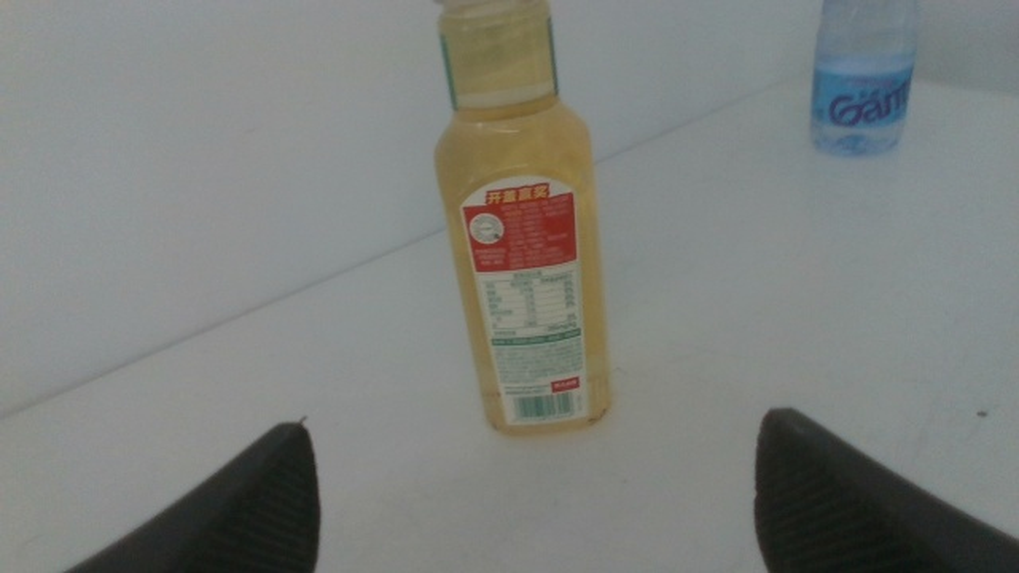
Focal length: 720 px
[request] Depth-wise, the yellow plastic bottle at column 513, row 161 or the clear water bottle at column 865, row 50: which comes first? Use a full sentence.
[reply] Between the clear water bottle at column 865, row 50 and the yellow plastic bottle at column 513, row 161, the nearer to the camera turns out to be the yellow plastic bottle.
